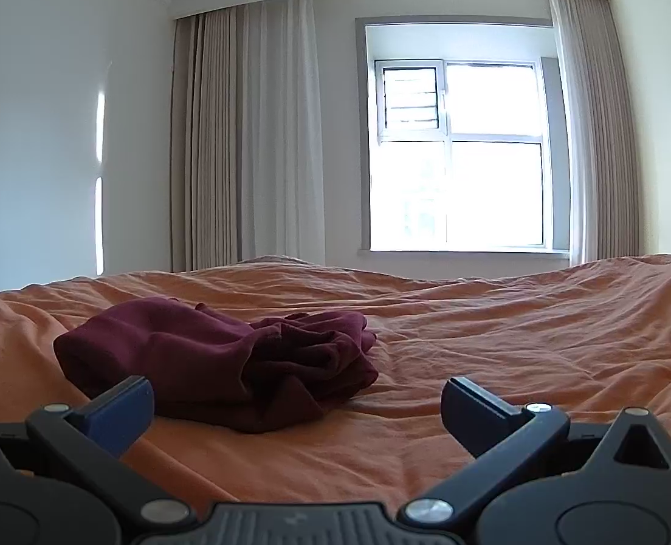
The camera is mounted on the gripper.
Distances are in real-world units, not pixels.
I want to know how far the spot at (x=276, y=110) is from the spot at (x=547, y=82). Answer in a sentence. The 3D distance between the spot at (x=276, y=110) and the spot at (x=547, y=82) comes to 7.1 ft.
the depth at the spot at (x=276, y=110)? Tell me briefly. The spot at (x=276, y=110) is at a depth of 9.7 ft.
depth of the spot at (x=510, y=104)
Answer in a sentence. The camera sees the spot at (x=510, y=104) at a depth of 11.1 ft.
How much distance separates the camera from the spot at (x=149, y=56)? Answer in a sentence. Measured from the camera, the spot at (x=149, y=56) is 8.8 ft away.
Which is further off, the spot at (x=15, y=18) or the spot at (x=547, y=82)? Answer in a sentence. Between the spot at (x=15, y=18) and the spot at (x=547, y=82), the object deeper in the scene is the spot at (x=547, y=82).
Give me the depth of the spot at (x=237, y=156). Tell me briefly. The spot at (x=237, y=156) sits 10.0 ft from the camera.
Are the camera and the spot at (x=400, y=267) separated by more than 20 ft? no
